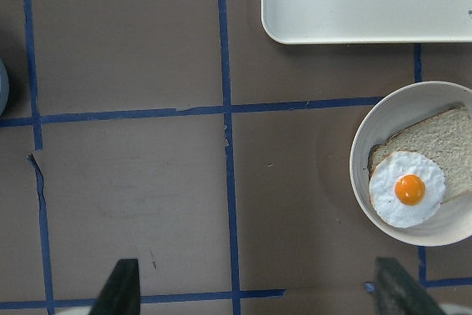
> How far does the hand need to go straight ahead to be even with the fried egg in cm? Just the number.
29.5
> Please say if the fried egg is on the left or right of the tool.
right
